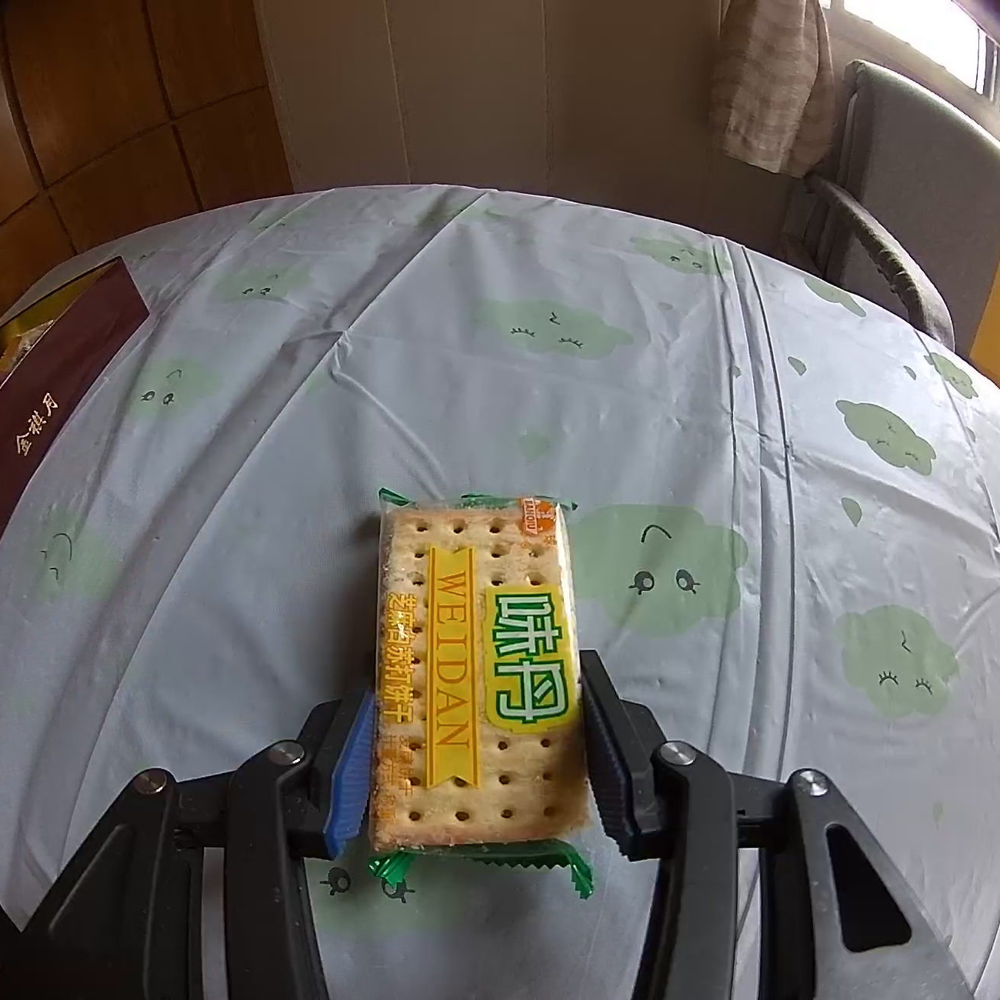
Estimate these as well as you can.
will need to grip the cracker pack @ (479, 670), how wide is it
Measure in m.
Around 0.046 m.
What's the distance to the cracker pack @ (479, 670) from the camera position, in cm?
Around 10.2 cm.
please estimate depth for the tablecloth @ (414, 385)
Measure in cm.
Around 17.8 cm.
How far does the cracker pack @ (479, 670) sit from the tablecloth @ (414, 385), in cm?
Around 12.0 cm.
